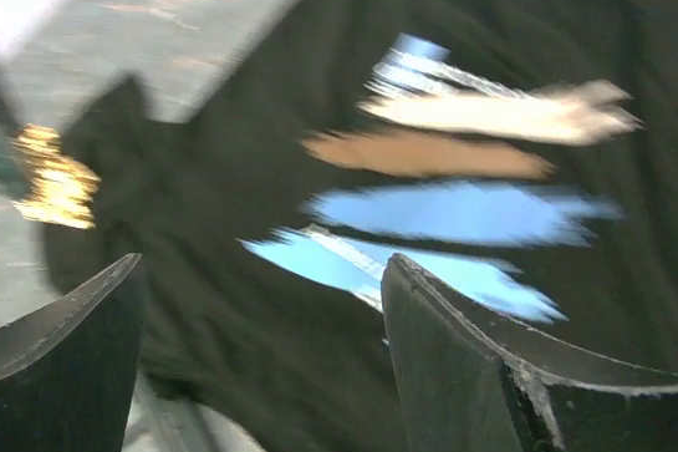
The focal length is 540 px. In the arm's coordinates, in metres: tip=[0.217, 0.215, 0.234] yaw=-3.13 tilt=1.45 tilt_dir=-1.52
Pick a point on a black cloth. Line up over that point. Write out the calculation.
Black cloth: pixel (611, 233)
Going straight down, the gripper lands at: (381, 410)
Offset right in the picture ≈ 0.156 m
Offset up in the picture ≈ 0.097 m
Picture right, in the arm's axes = (cos(yaw), sin(yaw)) = (cos(-3.13), sin(-3.13)) = (-1.000, -0.012)
Picture up, in the arm's axes = (-sin(yaw), cos(yaw)) = (0.012, -1.000)
Move = offset right × picture right + offset up × picture up = 0.156 × (-1.000, -0.012) + 0.097 × (0.012, -1.000) = (-0.155, -0.099) m
Target = tip + move = (0.217, 0.215) + (-0.155, -0.099) = (0.062, 0.116) m
Distance to move = √((-0.155)² + (-0.099)²) = 0.184 m
Lined up before the move (within 0.02 m)? 0.184 ≥ 0.02, so no
